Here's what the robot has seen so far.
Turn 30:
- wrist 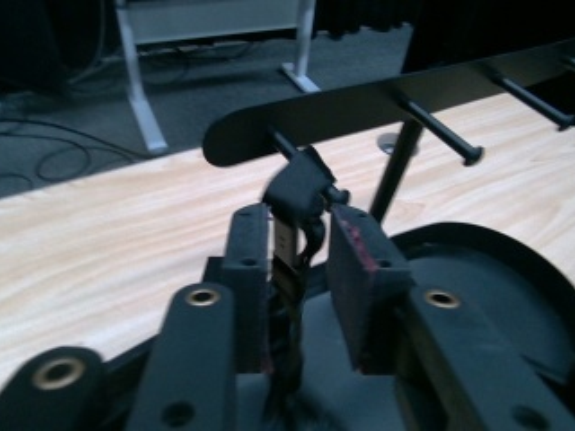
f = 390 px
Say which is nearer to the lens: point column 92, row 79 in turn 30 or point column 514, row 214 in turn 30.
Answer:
Point column 514, row 214 in turn 30.
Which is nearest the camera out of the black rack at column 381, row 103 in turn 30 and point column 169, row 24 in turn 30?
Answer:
The black rack at column 381, row 103 in turn 30.
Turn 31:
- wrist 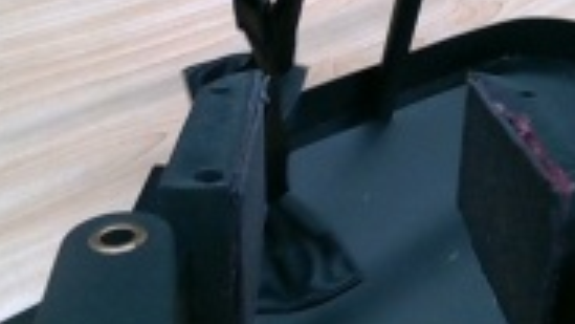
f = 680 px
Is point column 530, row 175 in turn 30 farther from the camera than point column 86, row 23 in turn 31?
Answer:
Yes.
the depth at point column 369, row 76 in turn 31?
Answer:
Around 340 millimetres.
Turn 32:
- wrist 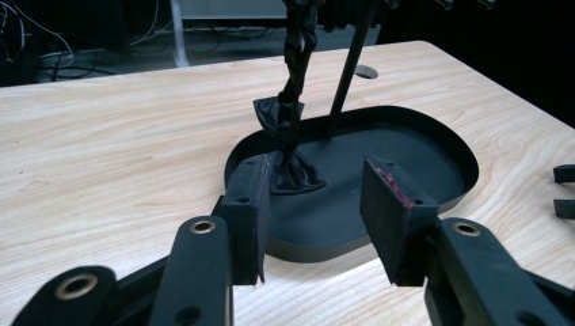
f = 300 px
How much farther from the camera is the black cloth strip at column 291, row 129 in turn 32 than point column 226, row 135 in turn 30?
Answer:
112 millimetres.
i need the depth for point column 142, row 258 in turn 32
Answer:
Around 240 millimetres.
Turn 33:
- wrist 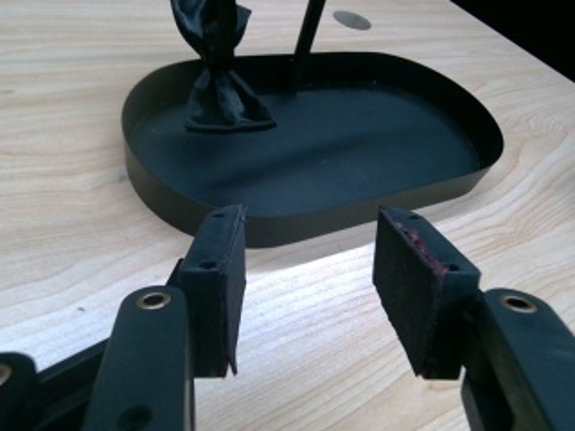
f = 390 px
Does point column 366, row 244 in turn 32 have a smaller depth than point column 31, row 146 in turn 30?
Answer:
Yes.
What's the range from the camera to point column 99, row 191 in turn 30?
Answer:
Around 367 millimetres.
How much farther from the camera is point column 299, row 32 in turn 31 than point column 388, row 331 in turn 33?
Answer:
187 millimetres.
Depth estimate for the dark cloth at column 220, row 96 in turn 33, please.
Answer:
Around 198 millimetres.
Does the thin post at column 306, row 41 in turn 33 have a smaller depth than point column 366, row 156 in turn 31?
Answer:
Yes.
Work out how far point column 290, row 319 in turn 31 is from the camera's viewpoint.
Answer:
Around 290 millimetres.
